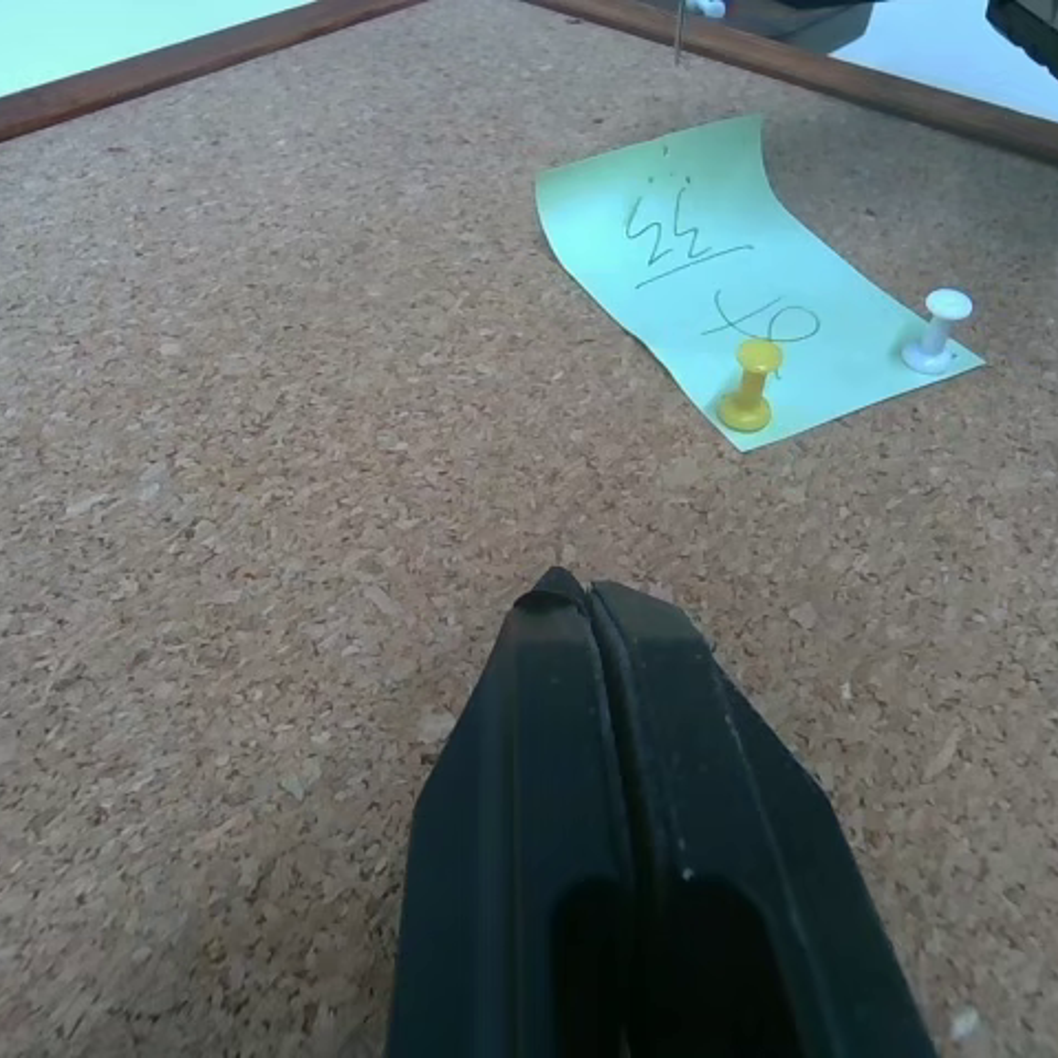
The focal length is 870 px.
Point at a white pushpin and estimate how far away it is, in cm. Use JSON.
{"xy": [951, 307], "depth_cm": 13.2}
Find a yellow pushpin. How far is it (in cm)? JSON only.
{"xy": [746, 413], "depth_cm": 13.0}
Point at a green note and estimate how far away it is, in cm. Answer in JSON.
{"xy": [673, 230], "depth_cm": 16.9}
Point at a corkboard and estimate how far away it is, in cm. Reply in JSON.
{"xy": [217, 395], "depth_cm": 13.4}
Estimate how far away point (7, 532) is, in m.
0.115
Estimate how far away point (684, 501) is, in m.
0.121
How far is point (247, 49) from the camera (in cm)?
22.6
